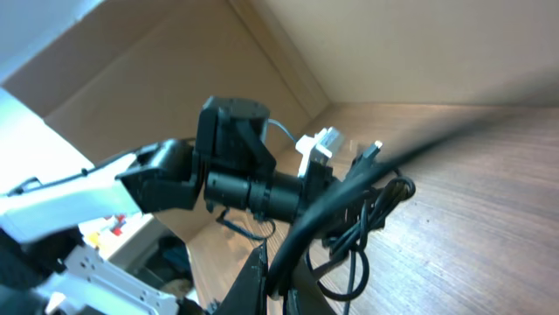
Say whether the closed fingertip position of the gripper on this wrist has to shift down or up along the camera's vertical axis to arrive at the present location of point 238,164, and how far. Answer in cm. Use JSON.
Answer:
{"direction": "up", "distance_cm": 2.6}

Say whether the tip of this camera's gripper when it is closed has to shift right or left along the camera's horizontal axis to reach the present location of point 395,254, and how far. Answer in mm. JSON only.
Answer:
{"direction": "right", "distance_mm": 208}

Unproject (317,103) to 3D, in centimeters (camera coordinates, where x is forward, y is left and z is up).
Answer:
(112.6, -16.3, 21.1)

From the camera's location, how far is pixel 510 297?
352mm

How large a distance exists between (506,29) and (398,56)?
0.799ft

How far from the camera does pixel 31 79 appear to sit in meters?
0.81

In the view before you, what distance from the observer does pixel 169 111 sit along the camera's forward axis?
37.56 inches

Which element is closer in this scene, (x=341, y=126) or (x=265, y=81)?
(x=341, y=126)

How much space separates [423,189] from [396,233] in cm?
10.8

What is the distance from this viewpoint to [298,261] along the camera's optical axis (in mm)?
79

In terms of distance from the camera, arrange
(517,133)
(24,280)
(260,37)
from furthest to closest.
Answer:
(260,37) → (517,133) → (24,280)

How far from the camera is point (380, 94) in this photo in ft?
2.87

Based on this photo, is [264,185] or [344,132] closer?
[264,185]

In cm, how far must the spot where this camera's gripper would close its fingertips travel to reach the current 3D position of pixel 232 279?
69.2

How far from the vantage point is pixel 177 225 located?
1.01m

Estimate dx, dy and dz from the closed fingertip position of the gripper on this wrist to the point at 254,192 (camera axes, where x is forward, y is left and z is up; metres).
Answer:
(0.209, 0.023, -0.004)

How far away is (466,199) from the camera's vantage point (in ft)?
1.59

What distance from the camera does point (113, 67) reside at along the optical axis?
2.875ft

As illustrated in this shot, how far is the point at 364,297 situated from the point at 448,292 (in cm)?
12.7

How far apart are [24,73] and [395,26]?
101.1 cm

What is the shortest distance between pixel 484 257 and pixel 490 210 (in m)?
0.09

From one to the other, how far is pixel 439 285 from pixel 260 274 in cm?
44.7

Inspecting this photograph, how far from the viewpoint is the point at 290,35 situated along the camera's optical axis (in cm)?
101.7

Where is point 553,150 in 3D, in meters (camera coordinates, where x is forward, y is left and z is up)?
(0.455, -0.448, 0.011)

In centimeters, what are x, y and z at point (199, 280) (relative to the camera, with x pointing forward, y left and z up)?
(81.0, 22.1, -35.5)

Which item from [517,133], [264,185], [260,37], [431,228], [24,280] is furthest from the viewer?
[260,37]

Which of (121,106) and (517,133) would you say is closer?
(517,133)
